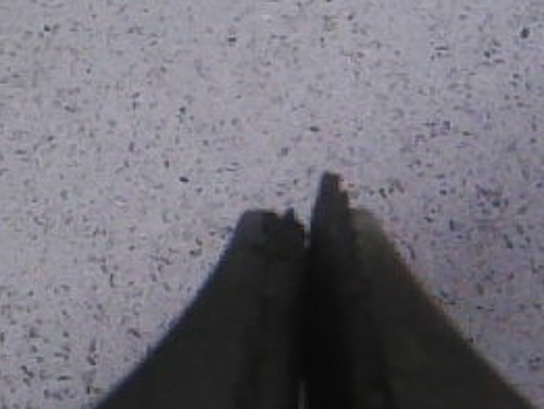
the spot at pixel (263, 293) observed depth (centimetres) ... 10.3
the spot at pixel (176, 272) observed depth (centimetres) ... 30.0
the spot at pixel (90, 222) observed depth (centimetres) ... 30.8
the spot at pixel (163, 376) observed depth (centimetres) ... 8.6
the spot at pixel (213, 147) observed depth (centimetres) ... 30.8
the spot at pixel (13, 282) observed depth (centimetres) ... 30.6
